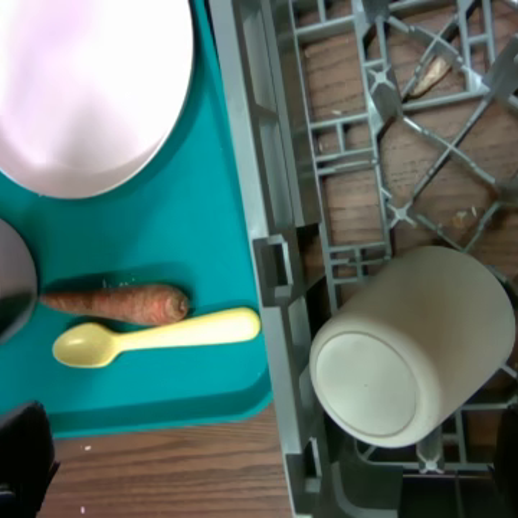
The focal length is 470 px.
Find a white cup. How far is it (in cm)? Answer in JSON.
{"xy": [412, 346], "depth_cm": 16.5}
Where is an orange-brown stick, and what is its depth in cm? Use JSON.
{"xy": [153, 304], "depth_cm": 29.8}
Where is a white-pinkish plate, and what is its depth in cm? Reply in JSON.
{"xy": [72, 66], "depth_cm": 31.6}
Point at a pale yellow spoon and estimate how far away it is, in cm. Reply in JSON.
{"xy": [89, 344], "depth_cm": 33.4}
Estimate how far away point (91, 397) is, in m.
0.36
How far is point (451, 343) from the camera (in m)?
0.18
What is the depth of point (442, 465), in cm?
19.2
